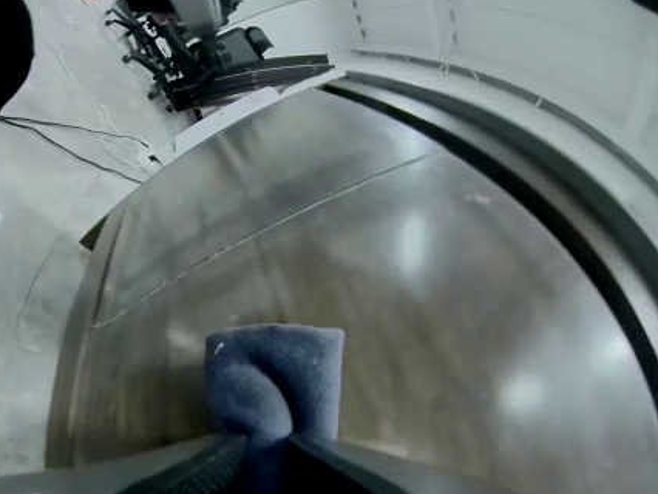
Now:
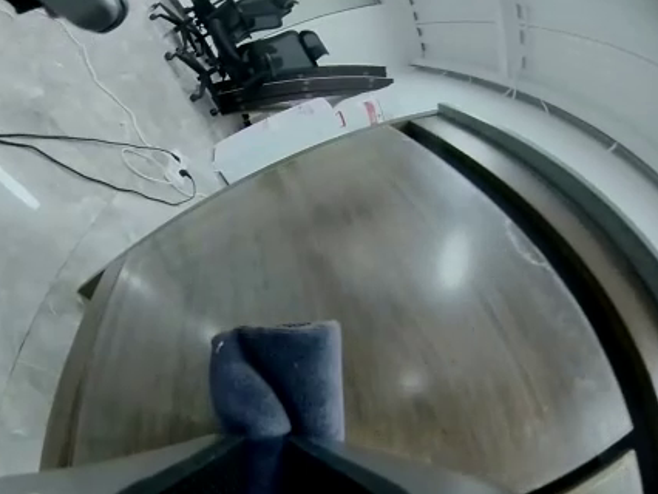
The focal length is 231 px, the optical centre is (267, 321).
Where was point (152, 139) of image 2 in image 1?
[122, 130]
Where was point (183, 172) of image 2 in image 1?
[152, 157]
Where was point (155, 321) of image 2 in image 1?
[174, 201]
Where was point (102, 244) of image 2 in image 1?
[95, 208]
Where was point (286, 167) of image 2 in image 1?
[248, 120]
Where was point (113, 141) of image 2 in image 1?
[93, 129]
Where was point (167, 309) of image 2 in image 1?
[182, 193]
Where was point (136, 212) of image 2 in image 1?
[119, 187]
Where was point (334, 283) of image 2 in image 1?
[281, 149]
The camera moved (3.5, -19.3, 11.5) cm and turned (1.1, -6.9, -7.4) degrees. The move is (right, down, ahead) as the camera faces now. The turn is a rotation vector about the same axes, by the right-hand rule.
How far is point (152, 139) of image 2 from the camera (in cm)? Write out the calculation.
Match in image 1: (122, 130)
Lens distortion: too large to triangulate
Depth by eye ~ 82.8 cm
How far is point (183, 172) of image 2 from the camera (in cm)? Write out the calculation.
Match in image 1: (152, 157)
Lens distortion: too large to triangulate
Depth by eye ~ 97.7 cm
